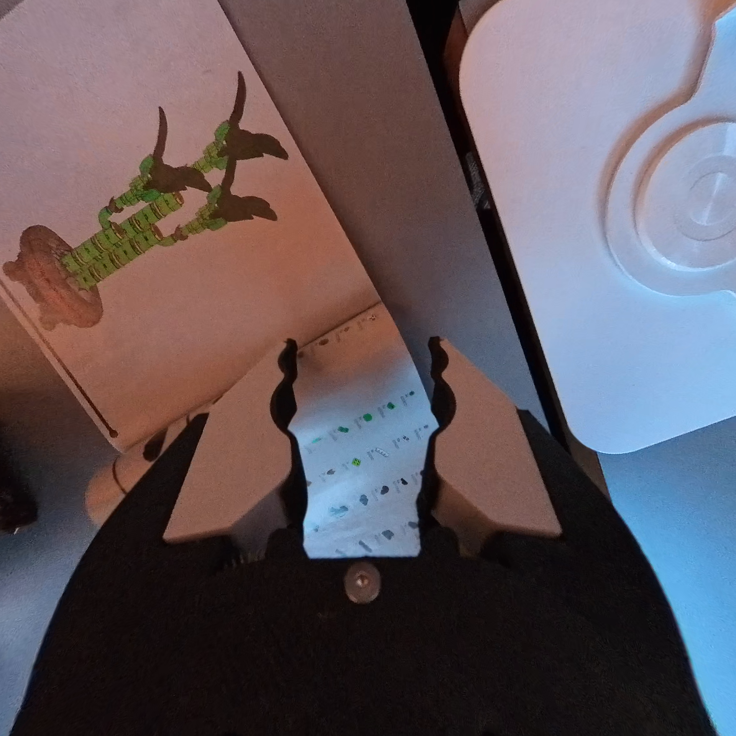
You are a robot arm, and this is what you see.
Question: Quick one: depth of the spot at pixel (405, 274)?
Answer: 0.160 m

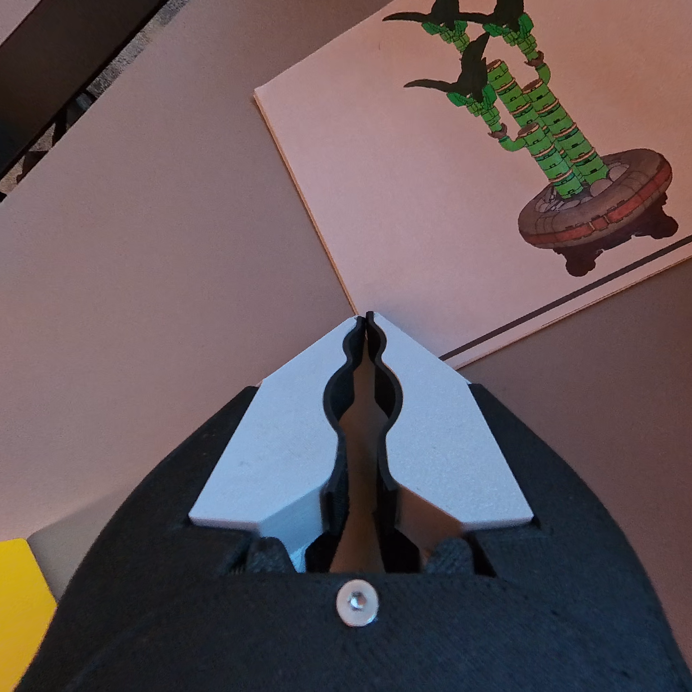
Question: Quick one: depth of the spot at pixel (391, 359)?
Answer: 0.105 m

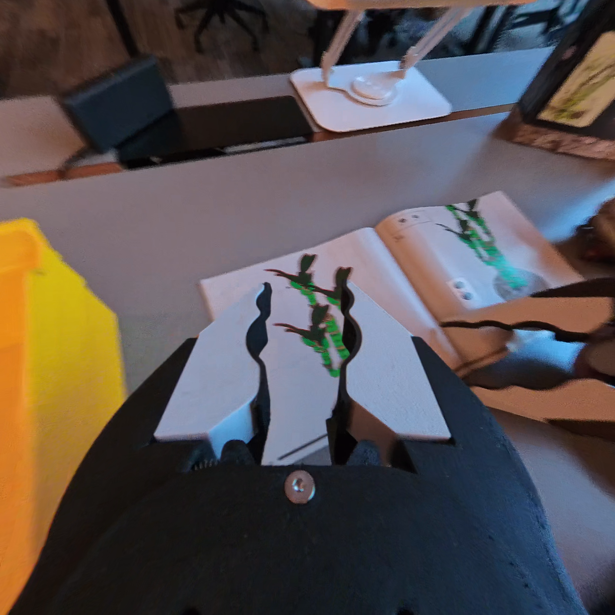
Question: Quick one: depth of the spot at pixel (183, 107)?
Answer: 0.363 m

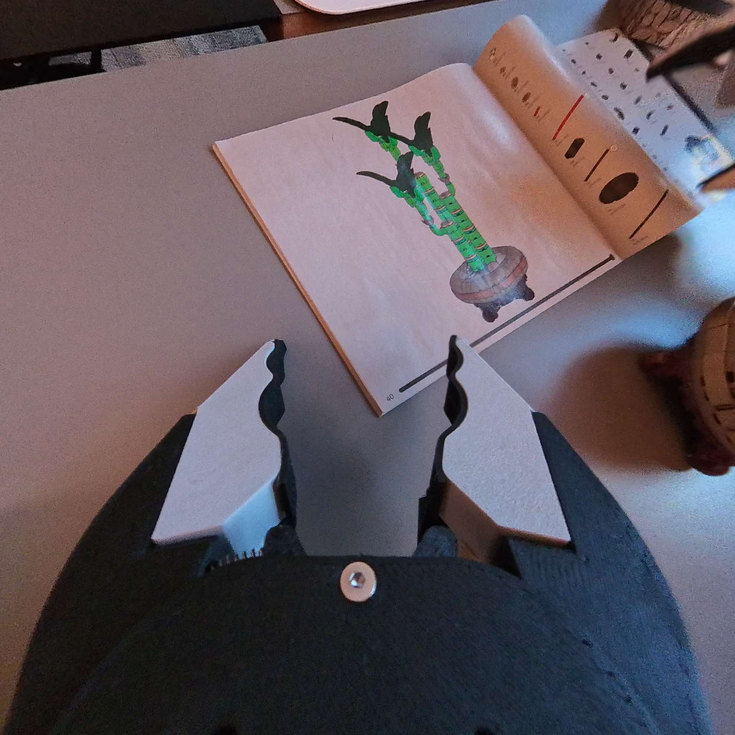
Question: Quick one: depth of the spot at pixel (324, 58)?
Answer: 0.204 m

